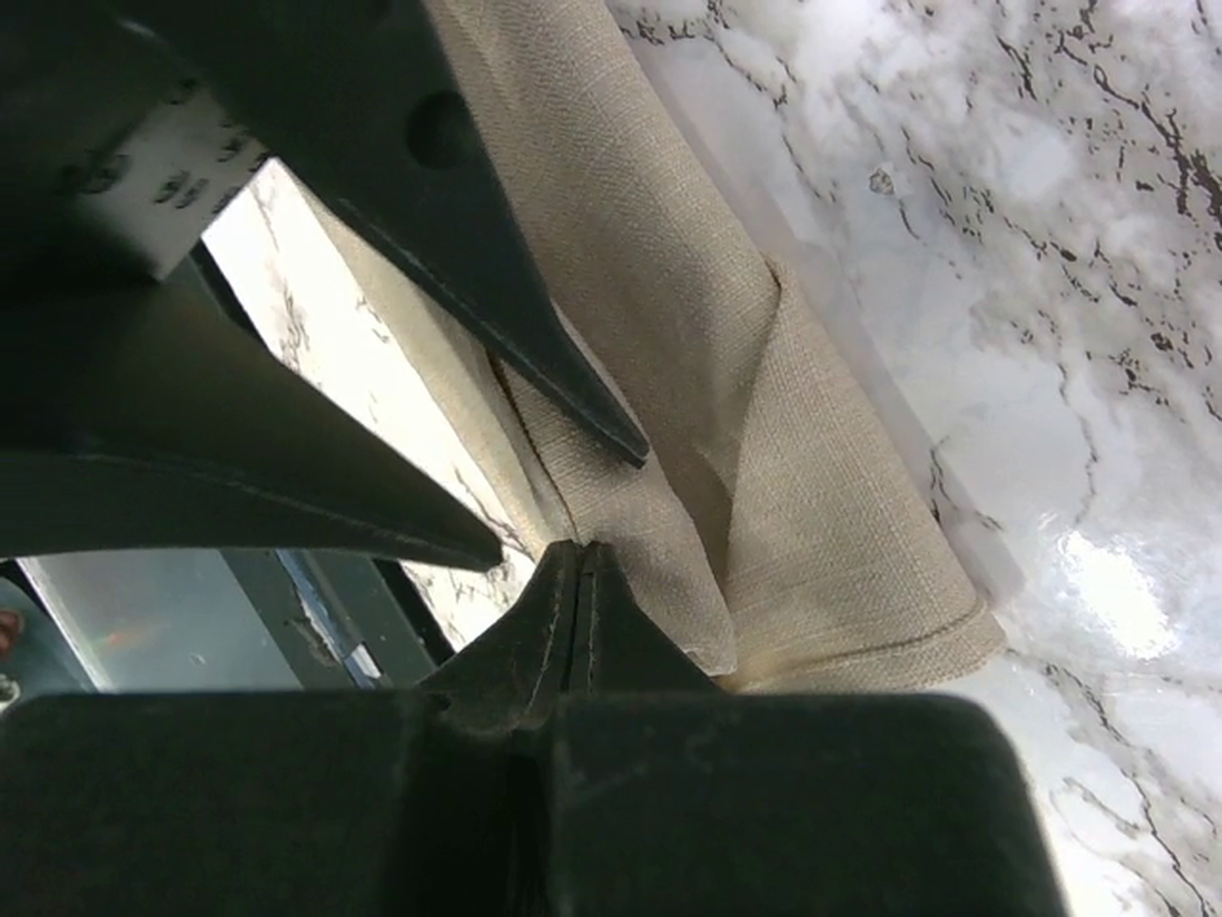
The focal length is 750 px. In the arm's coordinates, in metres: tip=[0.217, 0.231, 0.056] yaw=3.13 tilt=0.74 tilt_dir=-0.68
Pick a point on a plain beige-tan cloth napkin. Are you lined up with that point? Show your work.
Plain beige-tan cloth napkin: pixel (774, 533)
Where the gripper would land if lowered vertically: (696, 480)
Error right in the image ≈ 0.029 m
Error up in the image ≈ 0.004 m
Image right, in the arm's axes = (cos(yaw), sin(yaw)) = (cos(3.13), sin(3.13)) = (-1.000, 0.012)
Image up, in the arm's axes = (-sin(yaw), cos(yaw)) = (-0.012, -1.000)
Move = error right * image right + error up * image up = 0.029 * (-1.000, 0.012) + 0.004 * (-0.012, -1.000) = (-0.029, -0.004) m
Goal = tip + move = (0.217, 0.231) + (-0.029, -0.004) = (0.188, 0.227) m
Length of the move = sqrt((-0.029)^2 + (-0.004)^2) = 0.029 m
Lined up (within 0.02 m)? 0.029 >= 0.02, so no
